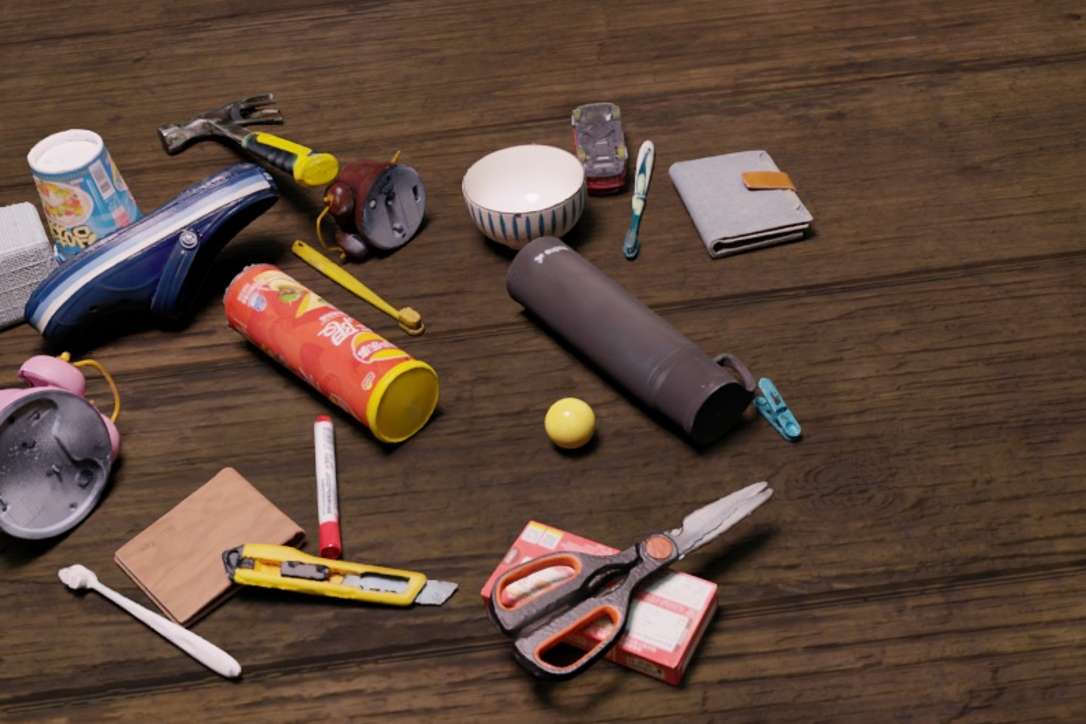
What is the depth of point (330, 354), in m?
1.032
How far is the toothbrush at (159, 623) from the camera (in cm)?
91.1
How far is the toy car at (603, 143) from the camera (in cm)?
127.2
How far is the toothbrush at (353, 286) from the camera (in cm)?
117.1
